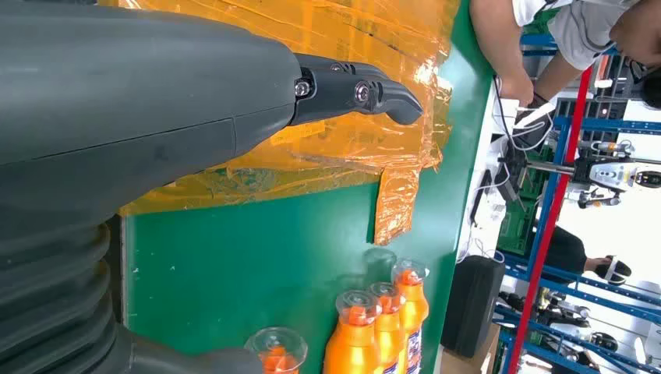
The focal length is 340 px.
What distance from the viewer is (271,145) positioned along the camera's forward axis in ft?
1.043
